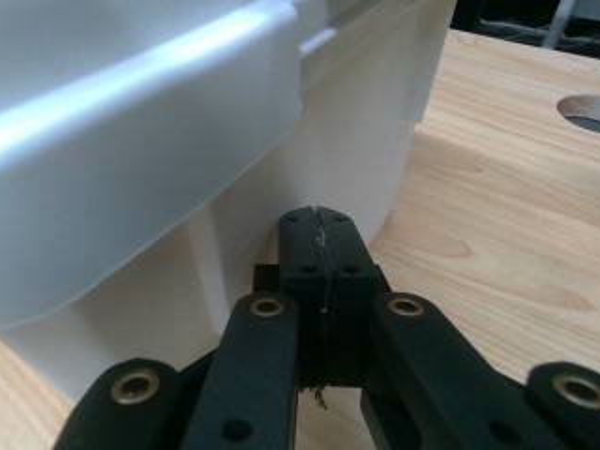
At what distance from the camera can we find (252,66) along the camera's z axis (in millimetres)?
65

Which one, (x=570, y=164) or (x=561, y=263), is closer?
(x=561, y=263)

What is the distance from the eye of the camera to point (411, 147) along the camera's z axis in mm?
253

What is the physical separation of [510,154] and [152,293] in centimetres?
23.6

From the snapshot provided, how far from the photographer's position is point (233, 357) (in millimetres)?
61

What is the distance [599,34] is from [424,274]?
1632mm

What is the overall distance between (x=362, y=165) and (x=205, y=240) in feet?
0.266

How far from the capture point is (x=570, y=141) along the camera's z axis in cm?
25.8

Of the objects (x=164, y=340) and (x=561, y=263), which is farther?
(x=561, y=263)

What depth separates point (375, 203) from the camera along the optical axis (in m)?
0.181

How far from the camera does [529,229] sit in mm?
206

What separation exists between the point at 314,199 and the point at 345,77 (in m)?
0.036

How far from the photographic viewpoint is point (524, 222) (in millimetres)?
210

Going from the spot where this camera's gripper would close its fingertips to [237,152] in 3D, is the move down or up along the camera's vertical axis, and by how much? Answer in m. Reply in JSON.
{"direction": "up", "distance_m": 0.021}

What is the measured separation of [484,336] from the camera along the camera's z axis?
16.6cm

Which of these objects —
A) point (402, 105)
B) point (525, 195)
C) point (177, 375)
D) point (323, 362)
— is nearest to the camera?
point (177, 375)

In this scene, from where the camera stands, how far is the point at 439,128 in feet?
0.876

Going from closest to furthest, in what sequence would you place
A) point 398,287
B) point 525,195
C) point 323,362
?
point 323,362 → point 398,287 → point 525,195

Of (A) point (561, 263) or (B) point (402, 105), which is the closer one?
(B) point (402, 105)

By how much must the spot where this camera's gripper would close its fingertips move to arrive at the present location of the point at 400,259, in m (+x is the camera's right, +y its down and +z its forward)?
(0.045, 0.008, 0.079)

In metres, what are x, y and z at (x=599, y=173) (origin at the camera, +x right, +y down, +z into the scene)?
(0.165, -0.029, 0.237)

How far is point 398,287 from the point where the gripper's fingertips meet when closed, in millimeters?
82

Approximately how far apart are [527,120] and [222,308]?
25.7 cm

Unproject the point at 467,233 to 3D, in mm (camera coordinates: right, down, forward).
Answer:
(81, 4, 204)

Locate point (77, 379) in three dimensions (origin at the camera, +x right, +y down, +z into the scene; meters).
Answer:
(-0.045, 0.032, 0.079)

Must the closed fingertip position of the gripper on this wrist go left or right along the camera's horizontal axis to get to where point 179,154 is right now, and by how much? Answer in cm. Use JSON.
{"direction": "left", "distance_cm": 1.9}

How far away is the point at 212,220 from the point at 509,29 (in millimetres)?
1846
